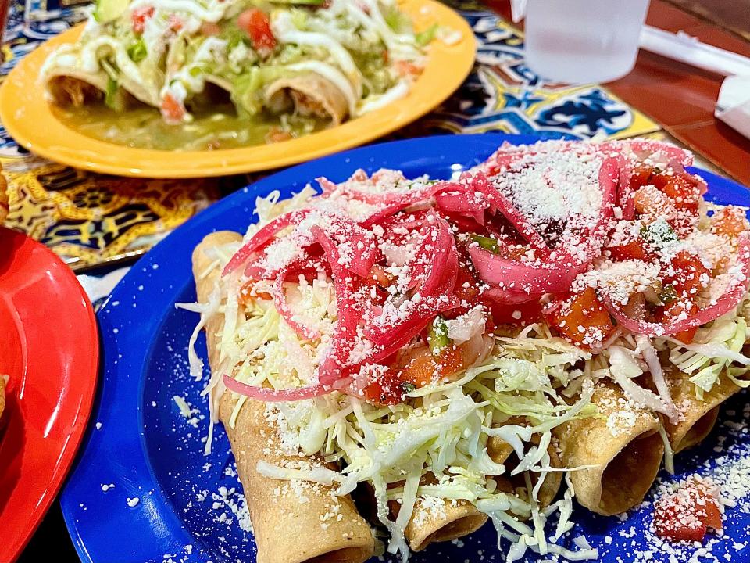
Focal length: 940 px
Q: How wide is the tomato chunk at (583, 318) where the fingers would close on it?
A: I'd estimate 1.6 cm.
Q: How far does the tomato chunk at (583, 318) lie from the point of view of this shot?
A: It's 25.5 cm away.
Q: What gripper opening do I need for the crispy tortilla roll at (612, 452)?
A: Approximately 2.8 cm.
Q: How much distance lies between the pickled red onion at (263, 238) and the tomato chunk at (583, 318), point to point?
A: About 9.8 cm, straight-line.
